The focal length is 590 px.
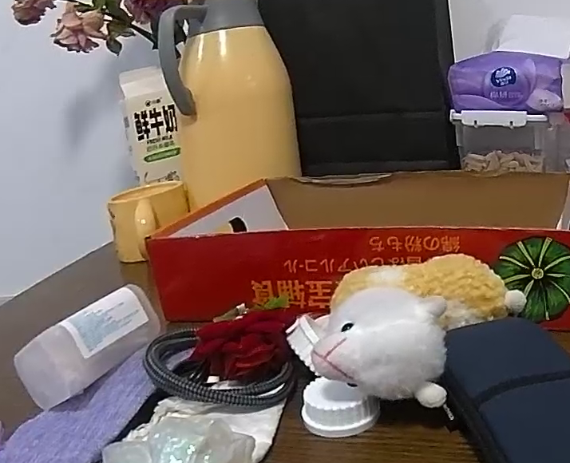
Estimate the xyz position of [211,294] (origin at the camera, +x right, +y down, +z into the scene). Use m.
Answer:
(-0.055, 0.046, 0.443)

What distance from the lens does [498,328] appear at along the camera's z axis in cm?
29.0

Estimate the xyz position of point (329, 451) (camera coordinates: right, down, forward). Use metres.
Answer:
(0.020, 0.104, 0.267)

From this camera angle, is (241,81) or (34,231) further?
(34,231)

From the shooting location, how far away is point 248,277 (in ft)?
1.396

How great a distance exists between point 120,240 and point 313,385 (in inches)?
17.42

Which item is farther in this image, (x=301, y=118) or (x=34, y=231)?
(x=34, y=231)

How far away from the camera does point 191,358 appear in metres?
0.325

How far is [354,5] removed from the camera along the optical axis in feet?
2.318

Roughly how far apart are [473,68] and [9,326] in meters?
0.567

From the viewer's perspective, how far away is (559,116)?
0.635 meters

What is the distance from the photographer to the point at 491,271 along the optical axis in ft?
1.065

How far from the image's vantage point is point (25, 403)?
381 mm

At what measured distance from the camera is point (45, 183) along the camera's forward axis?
1.132m

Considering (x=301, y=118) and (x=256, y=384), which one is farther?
(x=301, y=118)

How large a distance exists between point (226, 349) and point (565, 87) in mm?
491

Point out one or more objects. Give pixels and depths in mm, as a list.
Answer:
- navy zip case (543, 425): 216 mm

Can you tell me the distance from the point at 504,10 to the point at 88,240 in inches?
32.58
